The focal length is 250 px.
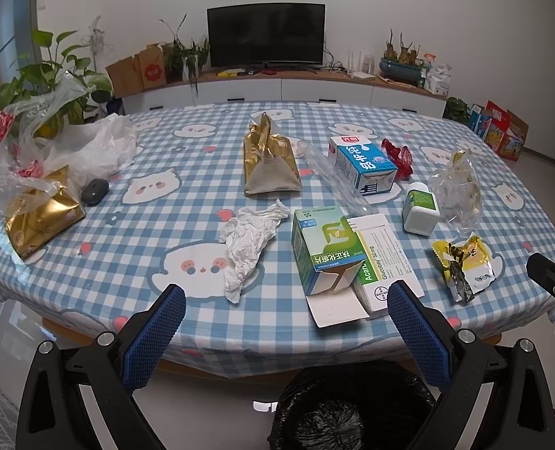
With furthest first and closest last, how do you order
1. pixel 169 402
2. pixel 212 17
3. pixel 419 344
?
pixel 212 17 > pixel 169 402 > pixel 419 344

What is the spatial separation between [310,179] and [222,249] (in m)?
0.17

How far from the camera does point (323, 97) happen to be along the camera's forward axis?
54.34 inches

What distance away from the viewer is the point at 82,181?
1.084ft

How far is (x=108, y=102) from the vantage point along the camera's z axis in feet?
4.39

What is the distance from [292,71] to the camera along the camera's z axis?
1.37 m

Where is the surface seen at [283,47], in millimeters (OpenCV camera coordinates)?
(29, -1106, 1277)

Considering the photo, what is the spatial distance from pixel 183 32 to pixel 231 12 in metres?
0.39

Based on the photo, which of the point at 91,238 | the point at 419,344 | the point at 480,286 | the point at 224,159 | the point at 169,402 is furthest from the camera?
the point at 169,402

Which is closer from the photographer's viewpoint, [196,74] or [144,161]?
[144,161]

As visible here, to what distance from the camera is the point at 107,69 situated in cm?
112.4

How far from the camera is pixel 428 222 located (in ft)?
0.88

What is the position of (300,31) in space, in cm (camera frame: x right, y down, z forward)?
(13.2, -117.8, 119.2)

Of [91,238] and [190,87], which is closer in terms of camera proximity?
[91,238]

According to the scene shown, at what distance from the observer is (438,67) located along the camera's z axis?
116.0cm

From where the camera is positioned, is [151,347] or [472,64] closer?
[151,347]

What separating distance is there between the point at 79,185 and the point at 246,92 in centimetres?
129.4

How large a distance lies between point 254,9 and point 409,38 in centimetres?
105.0

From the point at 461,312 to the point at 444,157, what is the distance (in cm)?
36.7

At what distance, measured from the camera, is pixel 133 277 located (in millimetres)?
248

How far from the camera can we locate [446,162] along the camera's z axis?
1.376ft

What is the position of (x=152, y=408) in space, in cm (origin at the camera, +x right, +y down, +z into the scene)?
(-34.2, 49.8, 47.8)

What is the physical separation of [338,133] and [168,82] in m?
1.40
